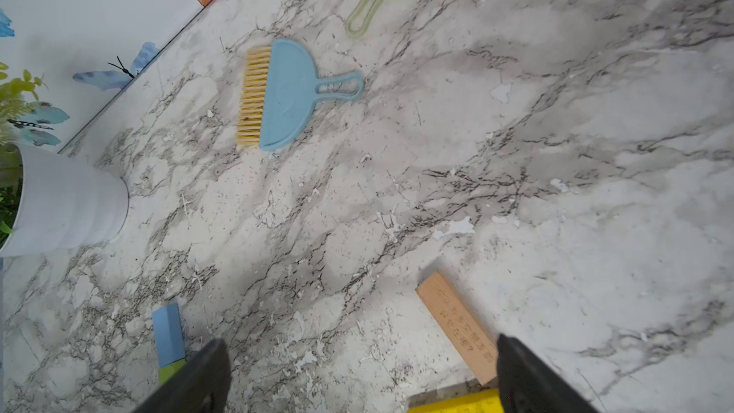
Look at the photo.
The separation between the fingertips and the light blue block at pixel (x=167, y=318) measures 13.7 in.
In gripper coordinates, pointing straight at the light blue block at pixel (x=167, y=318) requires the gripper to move down.
